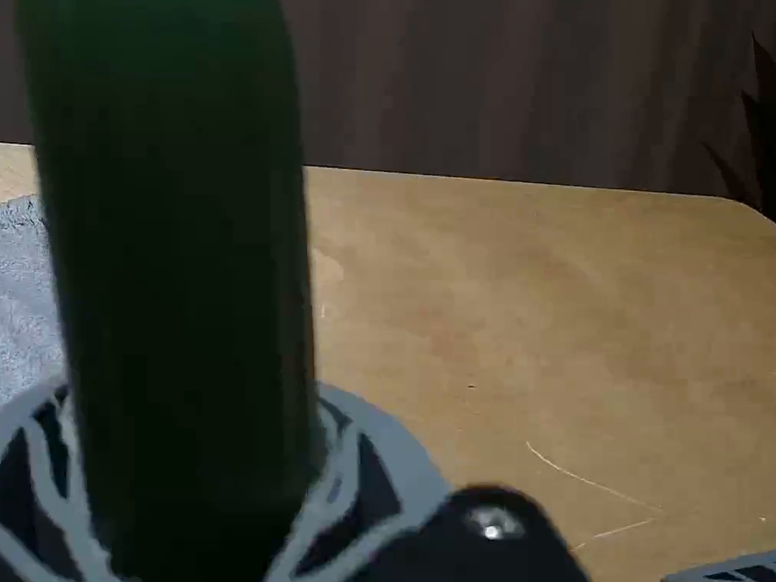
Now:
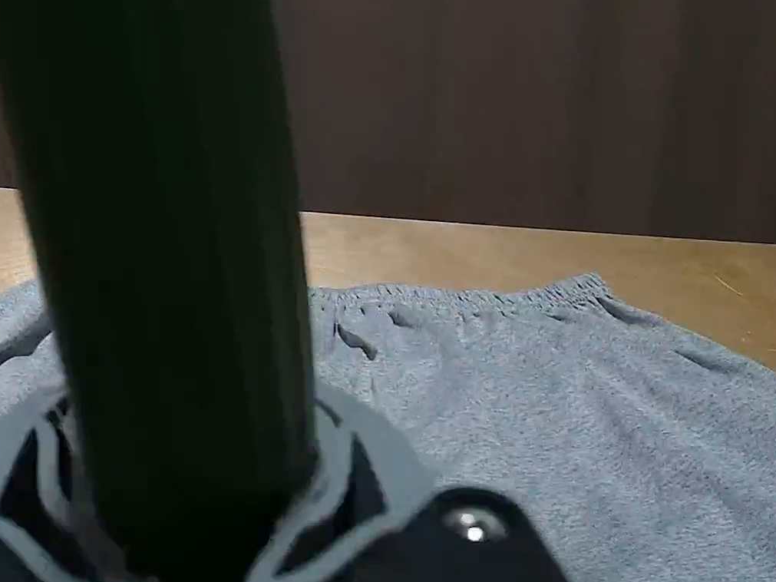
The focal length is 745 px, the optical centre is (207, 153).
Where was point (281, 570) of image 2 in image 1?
on the gripper
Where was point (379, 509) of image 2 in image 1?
on the gripper
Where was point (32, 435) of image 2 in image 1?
on the gripper
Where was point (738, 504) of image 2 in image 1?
out of view
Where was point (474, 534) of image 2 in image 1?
on the gripper
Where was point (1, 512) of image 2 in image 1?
on the gripper
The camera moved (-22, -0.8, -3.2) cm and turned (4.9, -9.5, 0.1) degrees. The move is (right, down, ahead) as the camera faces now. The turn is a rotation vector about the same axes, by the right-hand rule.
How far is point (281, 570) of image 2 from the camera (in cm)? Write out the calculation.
Match in image 1: it moves with the camera, so can't triangulate
Depth: about 7.8 cm
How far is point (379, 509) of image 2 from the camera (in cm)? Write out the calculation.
Match in image 1: it moves with the camera, so can't triangulate
Depth: about 8.6 cm
